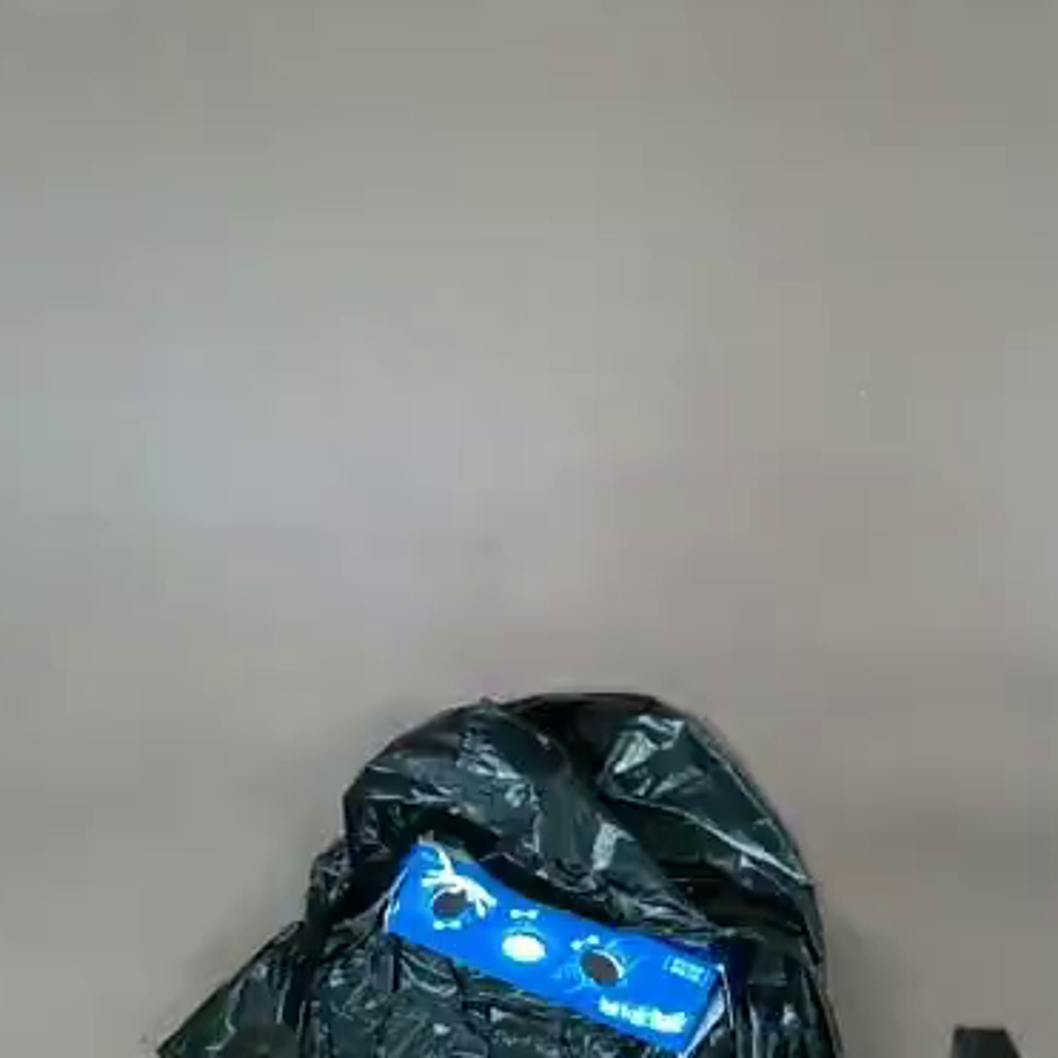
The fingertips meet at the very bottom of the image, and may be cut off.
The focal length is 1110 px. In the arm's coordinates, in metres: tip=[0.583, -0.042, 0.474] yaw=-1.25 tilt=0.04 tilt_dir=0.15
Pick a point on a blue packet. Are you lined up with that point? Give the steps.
Blue packet: at (643, 985)
Going straight down, the gripper lands at: (683, 704)
Offset right in the picture: about -0.020 m
Offset up in the picture: about -0.143 m
Picture right, in the arm's axes = (cos(yaw), sin(yaw)) = (cos(-1.25), sin(-1.25)) = (0.315, -0.949)
Picture up, in the arm's axes = (-sin(yaw), cos(yaw)) = (0.949, 0.315)
Move = offset right * picture right + offset up * picture up = -0.020 * (0.315, -0.949) + (-0.143) * (0.949, 0.315) = (-0.142, -0.026) m
Target = tip + move = (0.583, -0.042) + (-0.142, -0.026) = (0.441, -0.068) m
Length of the move = sqrt((-0.142)^2 + (-0.026)^2) = 0.144 m
Lined up (within 0.02 m)? 0.144 >= 0.02, so no
